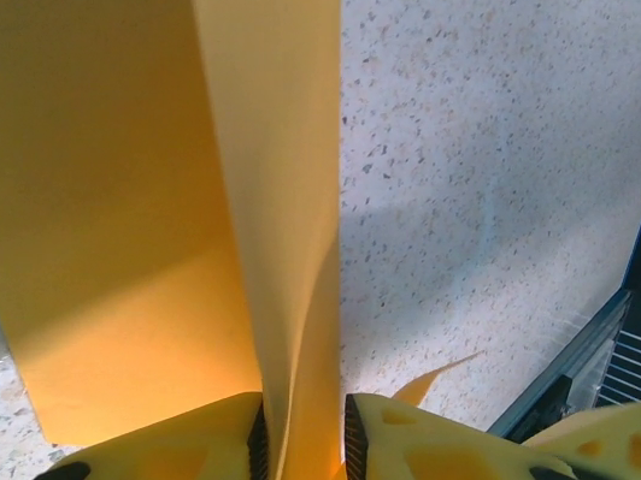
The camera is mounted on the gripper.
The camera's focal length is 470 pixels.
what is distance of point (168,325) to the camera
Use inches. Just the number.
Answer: 4.5
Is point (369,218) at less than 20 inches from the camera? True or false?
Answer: True.
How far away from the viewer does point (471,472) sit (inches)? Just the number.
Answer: 2.6
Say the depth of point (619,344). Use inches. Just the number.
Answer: 25.4
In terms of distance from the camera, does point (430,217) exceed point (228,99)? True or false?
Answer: True.
